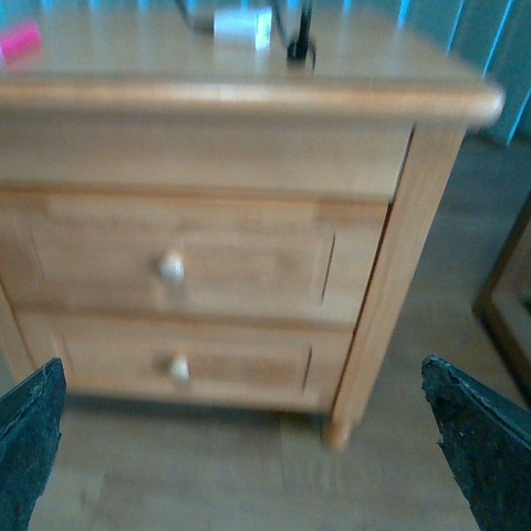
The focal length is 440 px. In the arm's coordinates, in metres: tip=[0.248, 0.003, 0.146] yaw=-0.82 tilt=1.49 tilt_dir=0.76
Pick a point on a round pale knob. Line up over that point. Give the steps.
Round pale knob: at (180, 375)
Where the gripper would land: below the image
Gap right in the image ≈ -0.045 m
Gap up in the image ≈ 0.286 m
Image right, in the arm's axes = (cos(yaw), sin(yaw)) = (cos(-0.82), sin(-0.82)) = (0.682, -0.731)
Image up, in the arm's axes = (-sin(yaw), cos(yaw)) = (0.731, 0.682)
Move = gap right * image right + gap up * image up = -0.045 * (0.682, -0.731) + 0.286 * (0.731, 0.682) = (0.178, 0.228) m
New position = tip + move = (0.248, 0.003) + (0.178, 0.228) = (0.426, 0.231) m
Length of the move = sqrt(0.178^2 + 0.228^2) = 0.289 m
Lined up already (within 0.02 m)? 0.289 >= 0.02, so no
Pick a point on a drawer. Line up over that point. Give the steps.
Drawer: at (197, 257)
Where the gripper would land: below the image
Gap right in the image ≈ -0.019 m
Gap up in the image ≈ 0.283 m
Image right, in the arm's axes = (cos(yaw), sin(yaw)) = (cos(-0.82), sin(-0.82)) = (0.682, -0.731)
Image up, in the arm's axes = (-sin(yaw), cos(yaw)) = (0.731, 0.682)
Move = gap right * image right + gap up * image up = -0.019 * (0.682, -0.731) + 0.283 * (0.731, 0.682) = (0.194, 0.207) m
New position = tip + move = (0.248, 0.003) + (0.194, 0.207) = (0.442, 0.210) m
Length of the move = sqrt(0.194^2 + 0.207^2) = 0.284 m
Lined up already (within 0.02 m)? 0.284 >= 0.02, so no
